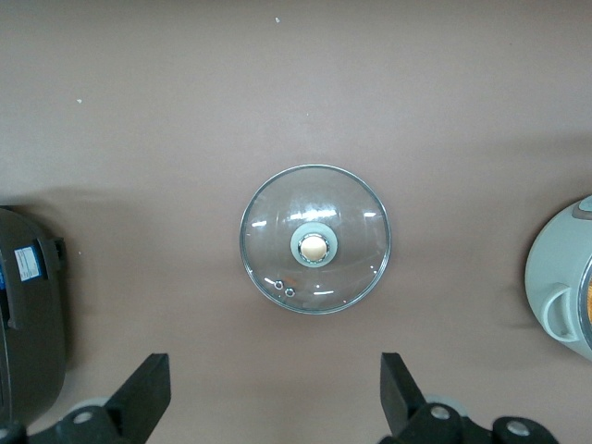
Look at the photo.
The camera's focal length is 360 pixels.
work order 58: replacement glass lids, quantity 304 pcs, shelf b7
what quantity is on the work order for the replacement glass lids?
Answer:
the work order lists 304 pcs.
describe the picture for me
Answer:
a clear round lid lies on a plain beige-grey surface, with a dark object cut off at the left, a pale green one cut off at the right and black gripper fingers at the bottom.
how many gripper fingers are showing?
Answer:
two gripper fingers are showing.
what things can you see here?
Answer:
there's a round glass lid, part of a dark appliance or case, part of a pale green appliance or pot, and two black gripper fingers.
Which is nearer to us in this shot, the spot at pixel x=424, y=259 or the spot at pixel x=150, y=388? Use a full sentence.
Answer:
Between the spot at pixel x=424, y=259 and the spot at pixel x=150, y=388, the lens is nearest to the spot at pixel x=150, y=388.
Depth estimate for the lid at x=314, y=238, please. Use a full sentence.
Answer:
From the viewpoint of this photo, the lid at x=314, y=238 is 21.9 in away.
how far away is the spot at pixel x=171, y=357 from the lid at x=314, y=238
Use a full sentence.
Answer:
A string stretched from the lid at x=314, y=238 to the spot at pixel x=171, y=357 would measure 13.0 in.
